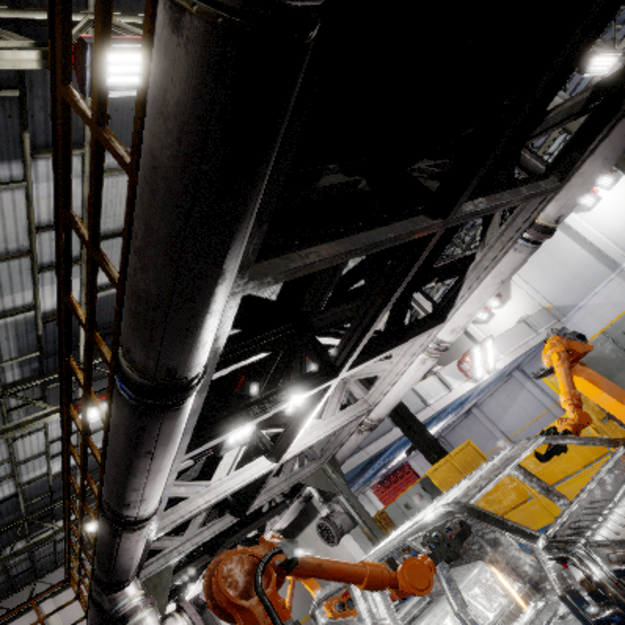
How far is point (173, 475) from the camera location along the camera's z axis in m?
4.16

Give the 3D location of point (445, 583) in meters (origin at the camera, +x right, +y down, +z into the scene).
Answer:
(1.02, 2.11, 3.80)

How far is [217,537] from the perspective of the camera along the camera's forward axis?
874cm

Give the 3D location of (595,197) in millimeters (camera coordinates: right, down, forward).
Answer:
(12638, -4961, 25183)

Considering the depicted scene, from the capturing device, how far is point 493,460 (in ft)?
15.1

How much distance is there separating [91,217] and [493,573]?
5.45 meters

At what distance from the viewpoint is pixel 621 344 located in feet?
32.3

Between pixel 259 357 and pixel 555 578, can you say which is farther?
pixel 259 357

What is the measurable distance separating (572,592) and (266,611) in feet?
6.28

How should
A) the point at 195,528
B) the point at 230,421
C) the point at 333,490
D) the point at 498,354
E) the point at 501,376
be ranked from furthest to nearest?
the point at 501,376
the point at 498,354
the point at 333,490
the point at 195,528
the point at 230,421

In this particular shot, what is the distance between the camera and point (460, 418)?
33.7 metres

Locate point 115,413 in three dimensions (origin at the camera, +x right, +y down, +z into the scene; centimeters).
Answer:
(-124, 64, 297)

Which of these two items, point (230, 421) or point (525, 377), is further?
point (525, 377)

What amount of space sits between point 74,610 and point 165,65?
995 inches

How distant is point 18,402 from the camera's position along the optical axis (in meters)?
11.2

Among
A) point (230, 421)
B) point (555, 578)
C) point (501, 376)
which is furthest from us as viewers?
point (501, 376)

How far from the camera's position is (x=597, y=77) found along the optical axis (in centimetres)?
1762

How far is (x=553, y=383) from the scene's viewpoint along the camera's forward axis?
967 cm

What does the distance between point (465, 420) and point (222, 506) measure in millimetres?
28156

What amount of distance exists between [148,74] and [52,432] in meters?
13.1

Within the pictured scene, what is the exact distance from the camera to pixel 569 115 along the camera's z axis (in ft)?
17.0

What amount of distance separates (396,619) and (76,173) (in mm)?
7947

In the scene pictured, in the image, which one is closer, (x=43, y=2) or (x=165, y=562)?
(x=43, y=2)
